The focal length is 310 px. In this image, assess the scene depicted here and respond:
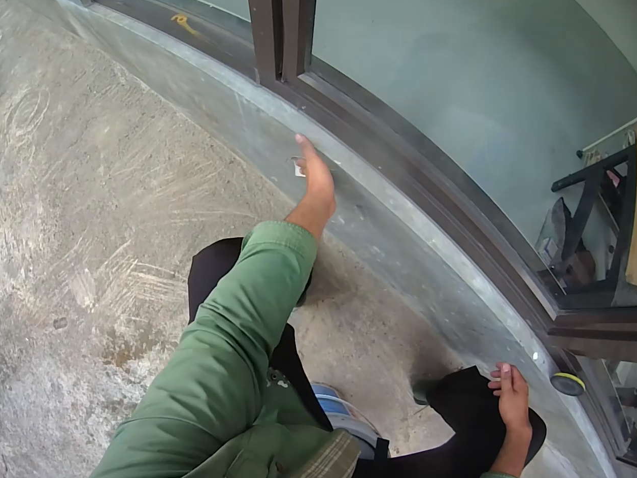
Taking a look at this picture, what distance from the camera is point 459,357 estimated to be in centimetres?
95.8

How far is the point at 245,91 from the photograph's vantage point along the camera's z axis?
543 mm

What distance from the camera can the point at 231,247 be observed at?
442mm

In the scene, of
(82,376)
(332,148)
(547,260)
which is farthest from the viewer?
(547,260)

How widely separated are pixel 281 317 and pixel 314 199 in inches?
7.41

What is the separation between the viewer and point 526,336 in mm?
511

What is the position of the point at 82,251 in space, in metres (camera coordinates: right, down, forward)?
(-0.813, 0.032, 0.862)

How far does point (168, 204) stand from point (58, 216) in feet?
1.589

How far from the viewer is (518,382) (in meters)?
0.459

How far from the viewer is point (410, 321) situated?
37.73 inches

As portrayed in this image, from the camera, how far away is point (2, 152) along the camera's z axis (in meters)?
0.873

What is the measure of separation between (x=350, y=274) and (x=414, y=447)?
26.19 inches

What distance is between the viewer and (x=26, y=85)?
36.76 inches

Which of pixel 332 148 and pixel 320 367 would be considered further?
pixel 320 367

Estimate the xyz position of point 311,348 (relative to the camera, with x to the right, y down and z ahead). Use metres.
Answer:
(-0.017, 0.329, 0.908)

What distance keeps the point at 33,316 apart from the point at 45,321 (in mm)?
68

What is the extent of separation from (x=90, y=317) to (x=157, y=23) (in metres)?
0.918

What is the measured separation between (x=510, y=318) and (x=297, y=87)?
0.580 meters

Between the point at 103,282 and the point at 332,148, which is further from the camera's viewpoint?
the point at 103,282

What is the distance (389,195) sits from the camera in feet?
1.710

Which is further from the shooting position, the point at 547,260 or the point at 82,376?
the point at 547,260

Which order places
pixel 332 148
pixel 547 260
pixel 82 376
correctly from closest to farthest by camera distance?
pixel 332 148
pixel 82 376
pixel 547 260

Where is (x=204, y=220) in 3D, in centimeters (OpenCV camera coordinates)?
(-35.7, -6.1, 94.0)
